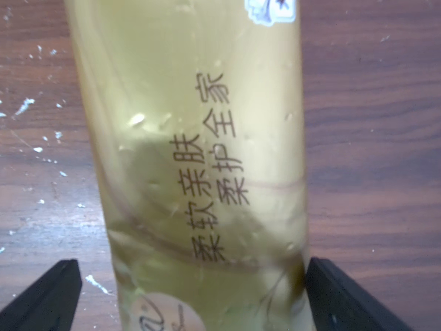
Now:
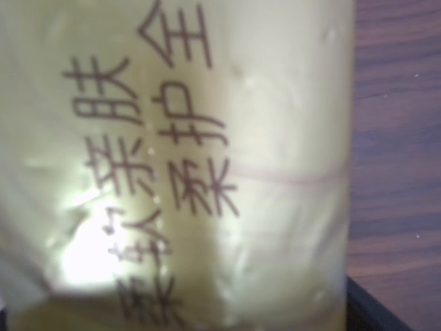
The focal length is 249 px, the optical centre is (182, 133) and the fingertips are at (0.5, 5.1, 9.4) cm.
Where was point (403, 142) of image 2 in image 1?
[362, 178]
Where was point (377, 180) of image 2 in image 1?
[343, 205]
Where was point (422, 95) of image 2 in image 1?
[375, 145]
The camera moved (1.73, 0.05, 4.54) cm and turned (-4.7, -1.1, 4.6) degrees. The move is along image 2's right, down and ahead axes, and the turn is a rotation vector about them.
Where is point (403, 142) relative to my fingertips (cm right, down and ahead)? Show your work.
In image 1: (362, 178)
Lens distortion: small
Corrected for the turn = (362, 178) rotated by (4.7, 1.1, -4.6) degrees = (370, 143)
Shift in x = 370 - 403 = -33 px
Pixels from centre = 370 - 182 = 188 px
Depth = (focal length · move right - pixels from centre · move ahead) / shift = (249 · 1.73 - 188 · 4.54) / (-33) = (430.77 - 853.52) / (-33) = -422.75 / (-33) = 12.8 cm
Right of the camera = (x - centre x) · depth / focal length = (403 - 182) · 12.8 / 249 = 11.4 cm
Down from the camera = (y - centre y) · depth / focal length = (142 - 133) · 12.8 / 249 = 0.5 cm
From the fingertips = (right, down, depth) - fingertips = (11.4, 0.5, 12.8) - (0.5, 5.1, 9.4) = (10.9, -4.6, 3.4) cm
Between the fingers? no
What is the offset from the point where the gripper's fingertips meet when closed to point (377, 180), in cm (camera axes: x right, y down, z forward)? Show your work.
In image 1: (343, 205)
Lens distortion: small
Corrected for the turn = (343, 205) rotated by (4.7, 1.1, -4.6) degrees = (351, 171)
Shift in x = 351 - 377 = -26 px
Pixels from centre = 351 - 182 = 169 px
Depth = (focal length · move right - pixels from centre · move ahead) / shift = (249 · 1.73 - 169 · 4.54) / (-26) = (430.77 - 767.26) / (-26) = -336.49 / (-26) = 12.9 cm
Right of the camera = (x - centre x) · depth / focal length = (377 - 182) · 12.9 / 249 = 10.1 cm
Down from the camera = (y - centre y) · depth / focal length = (180 - 133) · 12.9 / 249 = 2.4 cm
From the fingertips = (right, down, depth) - fingertips = (10.1, 2.4, 12.9) - (0.5, 5.1, 9.4) = (9.6, -2.7, 3.5) cm
Between the fingers? no
